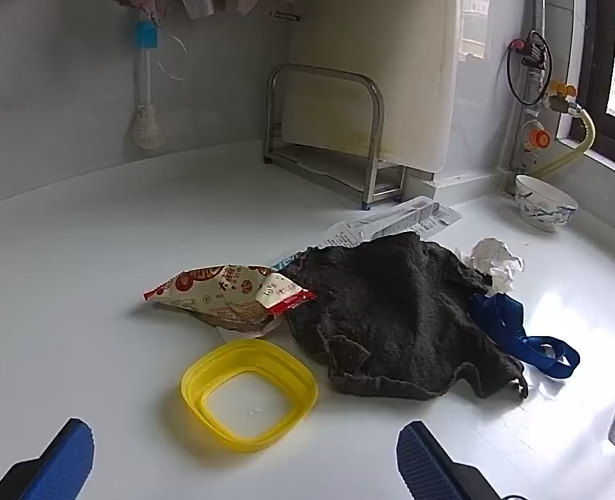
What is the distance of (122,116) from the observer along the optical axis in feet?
1.492

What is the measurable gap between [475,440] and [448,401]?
0.035 m

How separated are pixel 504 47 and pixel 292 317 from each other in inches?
22.59

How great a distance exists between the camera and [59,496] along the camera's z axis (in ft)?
0.218

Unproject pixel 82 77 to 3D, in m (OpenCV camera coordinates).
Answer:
(-0.267, -0.231, 0.396)

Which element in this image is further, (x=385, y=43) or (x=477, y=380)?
(x=385, y=43)

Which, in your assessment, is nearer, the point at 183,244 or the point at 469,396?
the point at 469,396

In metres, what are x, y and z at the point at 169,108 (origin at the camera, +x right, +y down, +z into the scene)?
(-0.181, -0.202, 0.491)

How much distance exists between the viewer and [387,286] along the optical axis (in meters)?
0.278

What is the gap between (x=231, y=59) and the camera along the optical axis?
515 mm

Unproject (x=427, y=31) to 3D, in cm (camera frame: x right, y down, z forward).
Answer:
(14.5, -25.5, 38.6)

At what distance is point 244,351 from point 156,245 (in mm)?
187

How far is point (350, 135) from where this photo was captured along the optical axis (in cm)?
49.3

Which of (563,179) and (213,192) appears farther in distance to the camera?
(563,179)

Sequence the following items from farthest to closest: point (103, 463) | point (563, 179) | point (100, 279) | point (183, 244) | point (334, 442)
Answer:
point (563, 179) → point (183, 244) → point (100, 279) → point (334, 442) → point (103, 463)

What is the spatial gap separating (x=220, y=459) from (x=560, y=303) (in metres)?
0.396

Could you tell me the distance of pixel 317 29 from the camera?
50.1cm

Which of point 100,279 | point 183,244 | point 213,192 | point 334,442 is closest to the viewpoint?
point 334,442

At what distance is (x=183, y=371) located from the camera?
0.781ft

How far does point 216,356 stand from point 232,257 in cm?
14.6

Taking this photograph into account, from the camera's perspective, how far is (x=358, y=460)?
0.645ft

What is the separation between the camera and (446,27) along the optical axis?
372mm

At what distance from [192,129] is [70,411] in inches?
17.14
